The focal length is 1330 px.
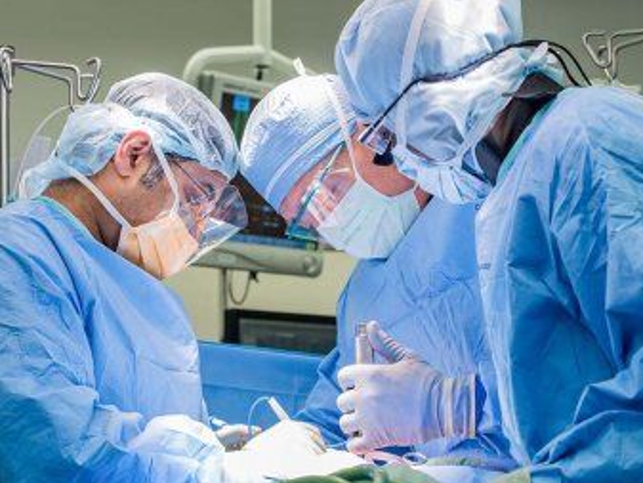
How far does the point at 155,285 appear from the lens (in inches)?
94.7

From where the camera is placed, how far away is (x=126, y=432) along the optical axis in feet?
6.61

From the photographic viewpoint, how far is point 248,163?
2553 millimetres

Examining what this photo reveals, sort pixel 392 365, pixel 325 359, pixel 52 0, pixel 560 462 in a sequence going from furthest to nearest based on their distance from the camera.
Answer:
pixel 52 0
pixel 325 359
pixel 392 365
pixel 560 462

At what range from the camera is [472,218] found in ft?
7.49

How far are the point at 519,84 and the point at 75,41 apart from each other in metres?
3.41

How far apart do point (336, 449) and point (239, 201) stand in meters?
0.53

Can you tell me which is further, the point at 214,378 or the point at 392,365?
the point at 214,378

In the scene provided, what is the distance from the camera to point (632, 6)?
523cm

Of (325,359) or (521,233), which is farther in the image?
(325,359)

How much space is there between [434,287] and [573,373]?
735mm

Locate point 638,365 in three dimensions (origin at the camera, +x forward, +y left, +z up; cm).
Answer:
(145, -35, -14)

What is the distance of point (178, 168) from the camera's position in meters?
2.45

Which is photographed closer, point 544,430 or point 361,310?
point 544,430

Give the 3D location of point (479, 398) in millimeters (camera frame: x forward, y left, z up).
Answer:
(2150, -256, -253)

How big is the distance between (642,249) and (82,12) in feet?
12.5

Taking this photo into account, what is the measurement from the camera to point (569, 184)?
5.17 ft

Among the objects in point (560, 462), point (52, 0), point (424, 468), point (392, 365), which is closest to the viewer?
point (560, 462)

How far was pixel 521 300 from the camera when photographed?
1.61 metres

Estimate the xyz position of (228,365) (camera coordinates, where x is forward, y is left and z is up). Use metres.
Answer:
(2.77, 0.20, -0.26)

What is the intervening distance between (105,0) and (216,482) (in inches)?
129

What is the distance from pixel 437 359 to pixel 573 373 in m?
0.66

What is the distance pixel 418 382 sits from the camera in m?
2.18
